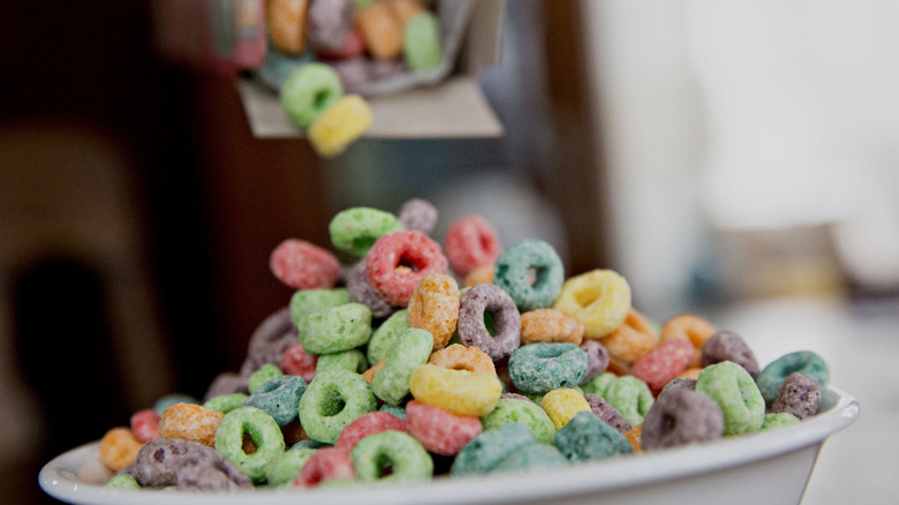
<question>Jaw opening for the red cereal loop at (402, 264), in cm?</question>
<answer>1.6 cm</answer>
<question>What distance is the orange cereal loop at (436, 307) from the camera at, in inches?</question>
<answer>7.6 in</answer>
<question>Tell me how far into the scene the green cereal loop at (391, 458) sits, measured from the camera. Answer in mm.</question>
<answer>167 mm</answer>
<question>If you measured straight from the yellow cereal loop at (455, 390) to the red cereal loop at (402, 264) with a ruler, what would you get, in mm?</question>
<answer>57 mm</answer>
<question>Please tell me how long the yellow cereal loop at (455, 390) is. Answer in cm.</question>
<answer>1.5 cm</answer>
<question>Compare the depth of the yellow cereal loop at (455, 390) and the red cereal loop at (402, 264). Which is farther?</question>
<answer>the red cereal loop</answer>
